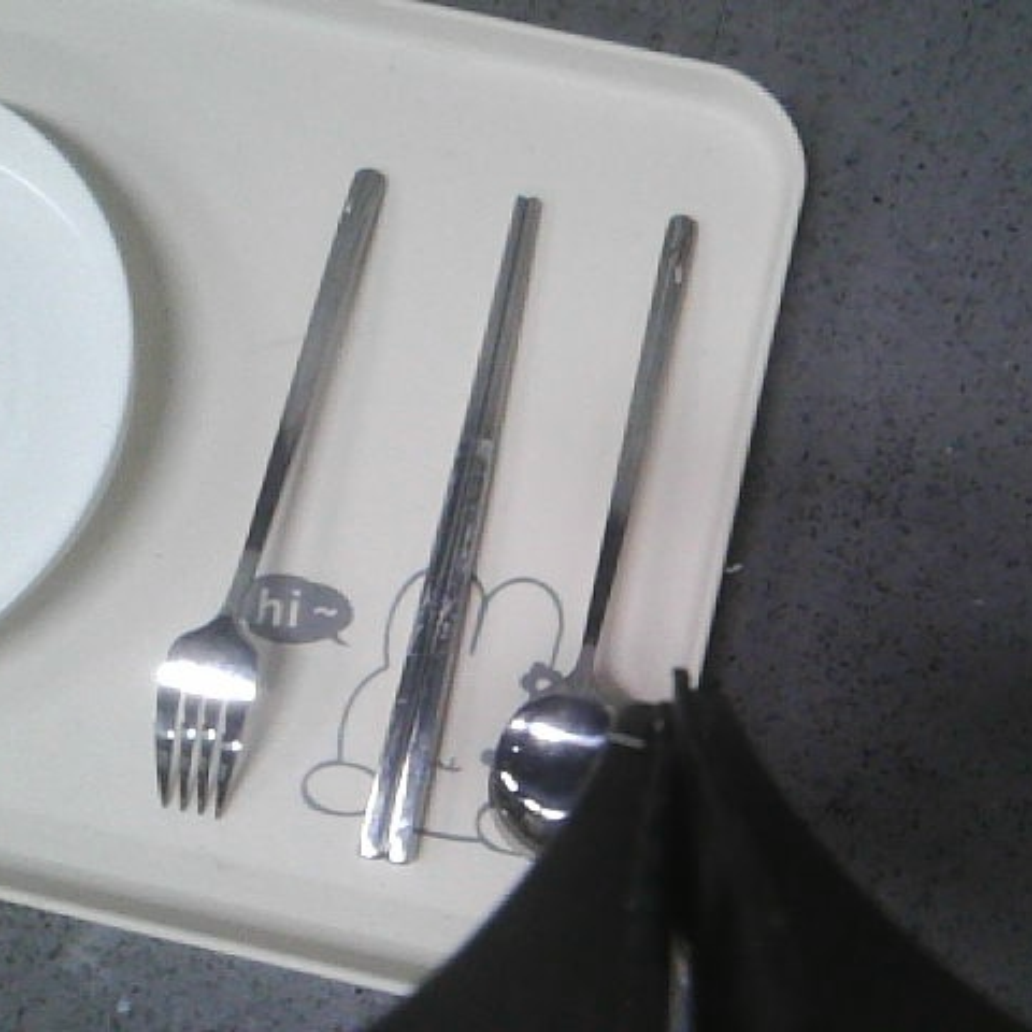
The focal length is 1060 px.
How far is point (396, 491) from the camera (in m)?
0.299
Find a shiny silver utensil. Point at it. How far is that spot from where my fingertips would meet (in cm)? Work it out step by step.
Where the fingertips would meet: pixel (684, 781), depth ≈ 11.7 cm
Shiny silver utensil: pixel (390, 833), depth ≈ 28.1 cm
Ahead = object depth - fingertip depth = 28.1 - 11.7 = 16.4 cm
Right of the fingertips ≈ -7.4 cm
Down from the fingertips ≈ 5.8 cm
Total distance = sqrt(ahead^2 + right^2 + down^2) = sqrt(16.4^2 + (-7.4)^2 + 5.8^2) = 18.9 cm
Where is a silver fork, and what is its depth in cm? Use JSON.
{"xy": [207, 676], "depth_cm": 27.5}
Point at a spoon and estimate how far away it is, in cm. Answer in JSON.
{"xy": [551, 742], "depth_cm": 27.6}
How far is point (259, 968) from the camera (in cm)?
27.6
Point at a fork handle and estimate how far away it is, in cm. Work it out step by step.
Position in the image: (336, 291)
Edge pixels: (238, 618), (373, 170)
Span in pixels = sqrt((373 - 238)^2 + (618 - 170)^2) = 468 px
True span ≈ 13.5 cm
Distance from the camera = focal length * true span / span in pixels = 1060 * 13.5 / 468 = 30.6 cm
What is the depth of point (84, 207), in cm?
29.1
